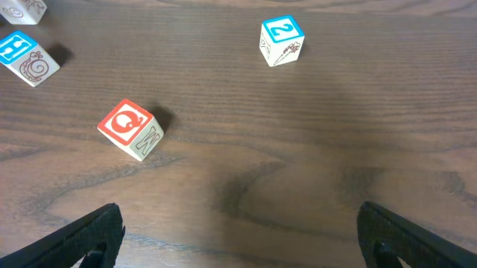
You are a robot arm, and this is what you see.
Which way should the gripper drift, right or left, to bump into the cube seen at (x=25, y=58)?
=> left
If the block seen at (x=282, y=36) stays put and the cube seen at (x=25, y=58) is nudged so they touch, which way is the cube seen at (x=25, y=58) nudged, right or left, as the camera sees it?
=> right
